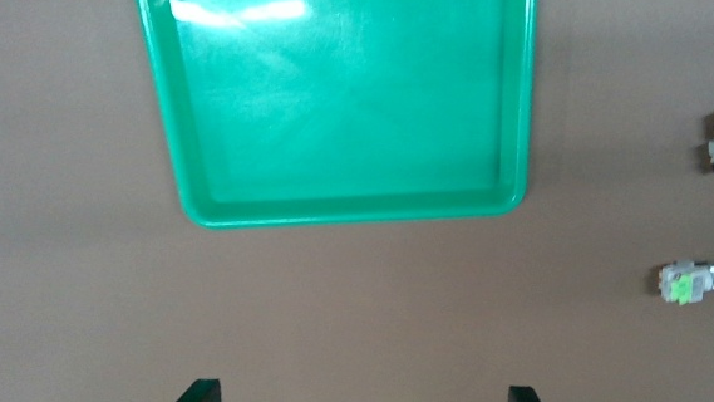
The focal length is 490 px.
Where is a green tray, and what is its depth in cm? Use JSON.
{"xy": [343, 73], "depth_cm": 45.1}
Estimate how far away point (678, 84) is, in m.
0.47
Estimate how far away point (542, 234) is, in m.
0.52
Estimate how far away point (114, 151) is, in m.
0.47
